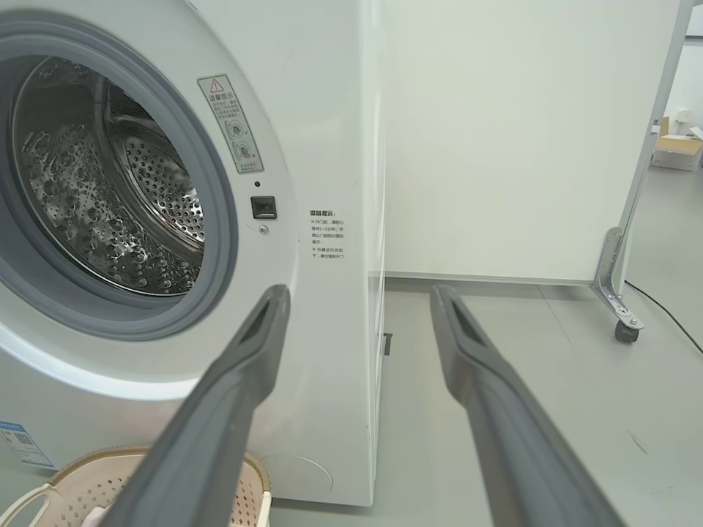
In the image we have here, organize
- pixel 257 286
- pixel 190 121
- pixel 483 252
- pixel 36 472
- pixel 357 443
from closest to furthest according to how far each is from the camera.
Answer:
1. pixel 190 121
2. pixel 257 286
3. pixel 357 443
4. pixel 36 472
5. pixel 483 252

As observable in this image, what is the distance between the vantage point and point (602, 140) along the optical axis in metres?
0.783

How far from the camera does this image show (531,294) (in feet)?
3.440

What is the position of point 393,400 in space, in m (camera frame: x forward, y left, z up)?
(0.705, -0.081, -0.266)

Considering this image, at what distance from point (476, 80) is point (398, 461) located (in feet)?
2.476

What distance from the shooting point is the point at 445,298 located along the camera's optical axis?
97 millimetres

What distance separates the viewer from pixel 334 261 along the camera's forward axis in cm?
31.8

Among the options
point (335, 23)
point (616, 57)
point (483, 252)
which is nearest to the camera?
point (335, 23)

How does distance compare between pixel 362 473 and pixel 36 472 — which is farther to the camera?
pixel 36 472

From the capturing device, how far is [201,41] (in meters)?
0.259

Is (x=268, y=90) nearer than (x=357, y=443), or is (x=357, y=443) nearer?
(x=268, y=90)

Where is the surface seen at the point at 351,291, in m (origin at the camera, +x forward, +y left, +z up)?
(0.331, 0.000, -0.026)

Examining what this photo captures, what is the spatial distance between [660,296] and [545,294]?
0.316m

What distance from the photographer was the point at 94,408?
0.449 meters

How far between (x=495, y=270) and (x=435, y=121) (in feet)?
1.402

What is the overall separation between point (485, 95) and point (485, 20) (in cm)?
14.0

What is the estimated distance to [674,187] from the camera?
1.966 meters

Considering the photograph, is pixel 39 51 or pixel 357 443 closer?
pixel 39 51

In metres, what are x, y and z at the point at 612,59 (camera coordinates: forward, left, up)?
(0.707, -0.522, 0.409)

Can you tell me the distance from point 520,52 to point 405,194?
0.376 m

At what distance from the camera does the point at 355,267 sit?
0.319 metres

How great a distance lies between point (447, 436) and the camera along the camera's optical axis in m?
0.631

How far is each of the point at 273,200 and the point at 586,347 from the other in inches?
33.38
